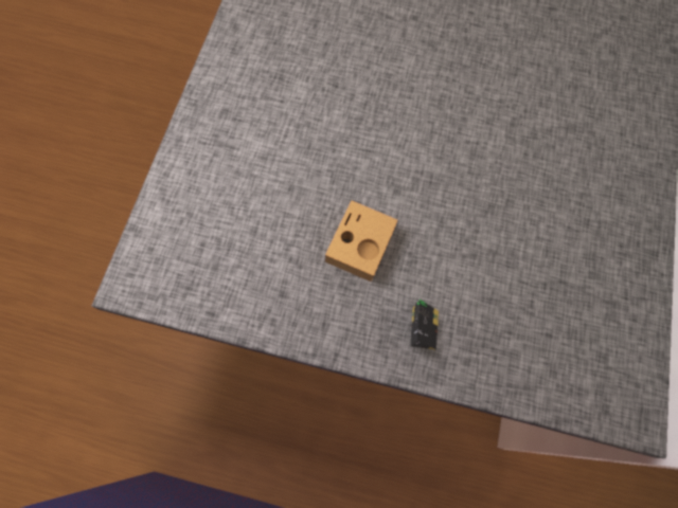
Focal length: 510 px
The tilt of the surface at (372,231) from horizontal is 0°.
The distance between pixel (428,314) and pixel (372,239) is 145 millimetres.
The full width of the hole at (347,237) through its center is 21 millimetres.
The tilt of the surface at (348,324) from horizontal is 0°.
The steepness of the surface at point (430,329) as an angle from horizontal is 54°.
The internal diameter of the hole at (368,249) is 35 millimetres.
